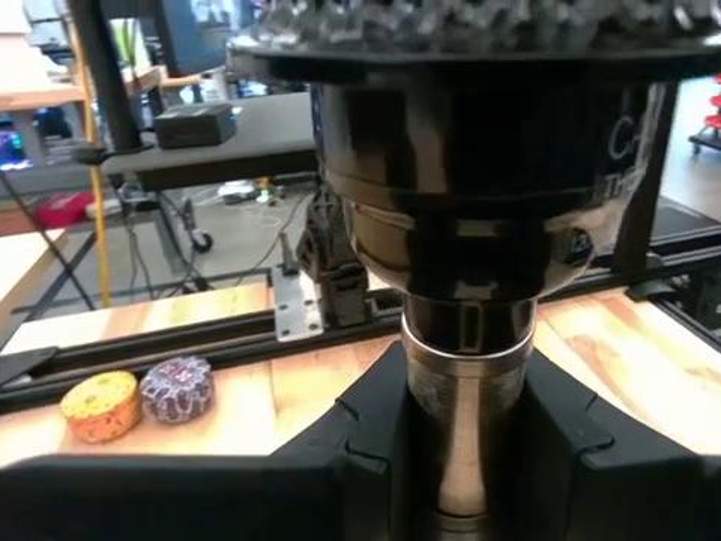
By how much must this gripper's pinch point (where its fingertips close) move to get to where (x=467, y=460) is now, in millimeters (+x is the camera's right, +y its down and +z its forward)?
(-4, 11, -31)

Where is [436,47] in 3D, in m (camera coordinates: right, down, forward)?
(0.008, -0.023, 0.049)

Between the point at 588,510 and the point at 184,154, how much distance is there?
1.948 ft

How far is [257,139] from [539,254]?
1.867 ft

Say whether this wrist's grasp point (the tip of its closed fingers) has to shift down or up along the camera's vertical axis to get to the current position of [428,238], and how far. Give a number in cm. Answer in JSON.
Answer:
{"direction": "up", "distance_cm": 2.4}

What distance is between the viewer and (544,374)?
0.08 m

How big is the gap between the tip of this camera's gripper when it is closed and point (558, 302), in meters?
0.39

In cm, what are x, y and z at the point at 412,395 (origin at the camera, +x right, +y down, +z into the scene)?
(0.9, 2.0, 7.8)

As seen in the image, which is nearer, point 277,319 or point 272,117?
point 277,319

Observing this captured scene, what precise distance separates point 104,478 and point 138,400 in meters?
0.38

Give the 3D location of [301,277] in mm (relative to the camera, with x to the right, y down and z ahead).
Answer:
(-58, 7, 498)

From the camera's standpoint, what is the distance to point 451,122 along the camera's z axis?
0.05 meters

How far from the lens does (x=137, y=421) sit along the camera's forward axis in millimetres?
378

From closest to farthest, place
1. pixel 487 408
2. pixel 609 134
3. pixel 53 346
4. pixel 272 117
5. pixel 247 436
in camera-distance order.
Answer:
pixel 609 134 < pixel 487 408 < pixel 247 436 < pixel 53 346 < pixel 272 117

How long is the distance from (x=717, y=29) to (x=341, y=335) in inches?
15.56

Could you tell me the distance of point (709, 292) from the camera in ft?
1.53

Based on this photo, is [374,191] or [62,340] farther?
[62,340]

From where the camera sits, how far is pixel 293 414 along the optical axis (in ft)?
1.23

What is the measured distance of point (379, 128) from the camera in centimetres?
5.7

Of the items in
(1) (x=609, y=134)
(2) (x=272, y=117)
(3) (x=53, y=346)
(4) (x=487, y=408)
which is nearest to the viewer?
(1) (x=609, y=134)

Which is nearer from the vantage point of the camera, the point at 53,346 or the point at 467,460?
the point at 467,460

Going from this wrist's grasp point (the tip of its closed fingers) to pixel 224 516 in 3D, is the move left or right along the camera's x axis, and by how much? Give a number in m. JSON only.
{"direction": "left", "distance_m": 0.031}

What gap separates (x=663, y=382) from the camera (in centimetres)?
35.8

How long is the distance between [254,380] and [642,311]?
355mm

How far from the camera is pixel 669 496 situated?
0.126ft

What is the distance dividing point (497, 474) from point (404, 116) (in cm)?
6.0

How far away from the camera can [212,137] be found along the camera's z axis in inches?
23.06
